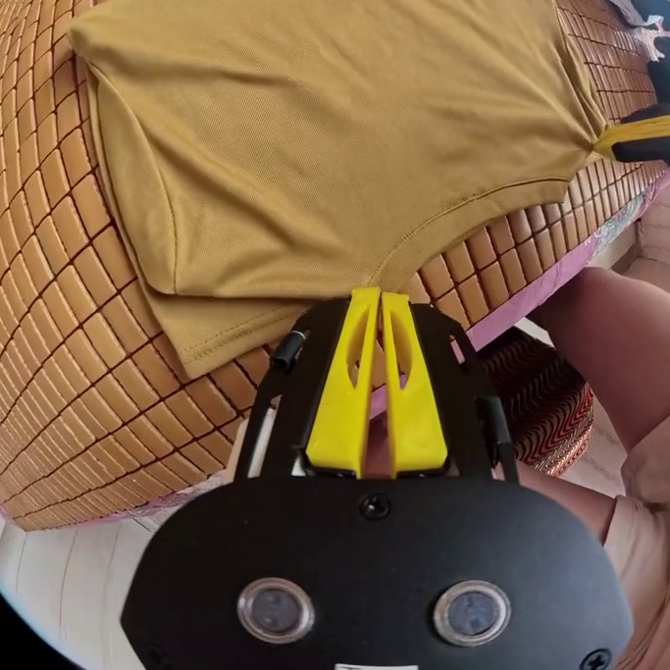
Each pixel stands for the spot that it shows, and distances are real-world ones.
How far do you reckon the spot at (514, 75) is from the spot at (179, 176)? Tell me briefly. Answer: It comes to 29.5 centimeters.
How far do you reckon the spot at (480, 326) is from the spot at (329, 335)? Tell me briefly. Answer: It comes to 18.8 centimeters.
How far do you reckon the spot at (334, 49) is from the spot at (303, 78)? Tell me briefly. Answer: It comes to 3.4 centimeters.
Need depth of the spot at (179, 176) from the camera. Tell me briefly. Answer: 14.7 centimeters, roughly.
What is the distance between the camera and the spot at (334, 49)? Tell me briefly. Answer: I'd say 12.6 centimeters.
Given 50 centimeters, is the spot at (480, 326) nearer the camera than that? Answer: Yes
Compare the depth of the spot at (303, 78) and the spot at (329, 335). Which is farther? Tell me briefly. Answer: The spot at (303, 78), it's more distant.
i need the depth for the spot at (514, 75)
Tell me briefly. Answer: It's about 13.9 centimeters away.
